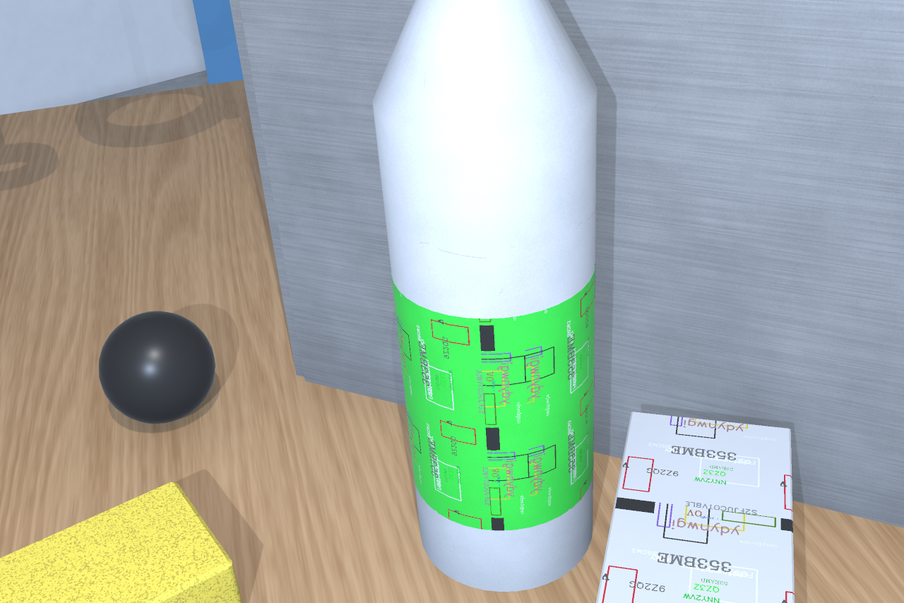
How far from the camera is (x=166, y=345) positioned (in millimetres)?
582

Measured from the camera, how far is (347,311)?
59.8 cm

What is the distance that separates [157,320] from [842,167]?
14.86 inches

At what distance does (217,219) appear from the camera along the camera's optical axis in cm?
84.7

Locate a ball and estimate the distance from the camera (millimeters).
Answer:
(157, 367), 577 millimeters

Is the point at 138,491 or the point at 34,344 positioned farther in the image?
the point at 34,344

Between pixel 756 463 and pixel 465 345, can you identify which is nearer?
pixel 465 345

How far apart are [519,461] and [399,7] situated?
21.8 cm

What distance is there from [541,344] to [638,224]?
0.330ft

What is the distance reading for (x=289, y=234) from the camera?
58.7 centimetres

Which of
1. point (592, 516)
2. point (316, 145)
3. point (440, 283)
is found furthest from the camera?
point (316, 145)

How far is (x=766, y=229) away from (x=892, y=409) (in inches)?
4.18

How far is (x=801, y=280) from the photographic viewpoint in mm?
463

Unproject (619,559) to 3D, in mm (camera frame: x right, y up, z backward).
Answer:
(67, -103, -411)

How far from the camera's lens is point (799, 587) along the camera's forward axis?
47.9 cm

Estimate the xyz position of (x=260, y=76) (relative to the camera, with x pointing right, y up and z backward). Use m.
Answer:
(-0.101, 0.118, -0.538)

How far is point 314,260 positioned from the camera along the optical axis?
589mm

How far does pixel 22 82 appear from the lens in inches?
137.88
